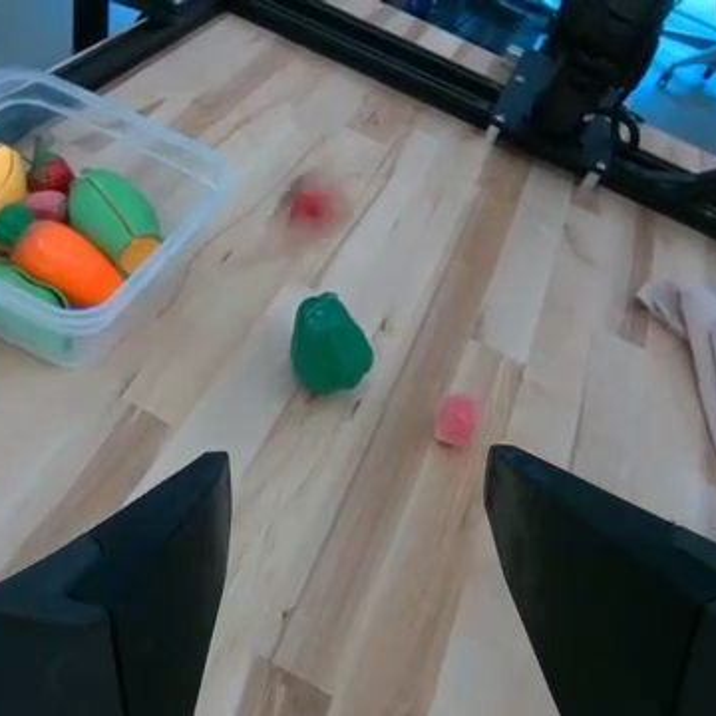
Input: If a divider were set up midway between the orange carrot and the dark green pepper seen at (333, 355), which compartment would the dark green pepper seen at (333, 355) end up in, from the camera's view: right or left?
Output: Right.
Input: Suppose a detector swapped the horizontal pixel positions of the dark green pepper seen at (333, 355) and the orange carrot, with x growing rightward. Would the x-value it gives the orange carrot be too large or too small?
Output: Too large.
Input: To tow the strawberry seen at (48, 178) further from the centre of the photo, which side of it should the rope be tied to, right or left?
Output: Left.
